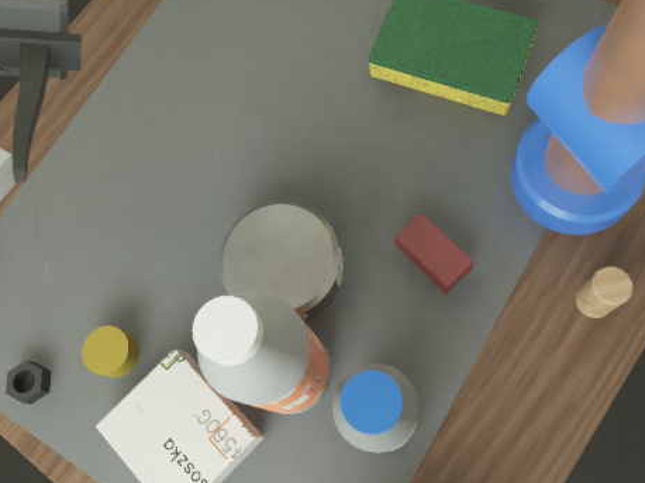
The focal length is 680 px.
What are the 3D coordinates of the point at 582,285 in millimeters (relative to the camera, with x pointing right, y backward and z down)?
(182, -478, 31)

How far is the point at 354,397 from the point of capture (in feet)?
1.096

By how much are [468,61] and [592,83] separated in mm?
162

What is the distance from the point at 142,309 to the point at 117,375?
0.166ft

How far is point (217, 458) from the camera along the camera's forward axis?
1.455 ft

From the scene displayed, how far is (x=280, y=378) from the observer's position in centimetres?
34.9

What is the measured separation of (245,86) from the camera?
55.4 cm

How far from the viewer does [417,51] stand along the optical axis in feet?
1.689

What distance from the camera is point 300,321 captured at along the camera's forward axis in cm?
36.4

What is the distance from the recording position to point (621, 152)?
0.364 meters

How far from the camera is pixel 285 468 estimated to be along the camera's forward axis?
1.527 ft

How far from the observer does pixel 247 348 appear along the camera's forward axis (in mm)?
308

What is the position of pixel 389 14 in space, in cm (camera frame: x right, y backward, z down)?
(5.2, -52.7, -17.7)

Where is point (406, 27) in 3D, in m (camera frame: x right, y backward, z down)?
(0.065, -0.522, -0.166)
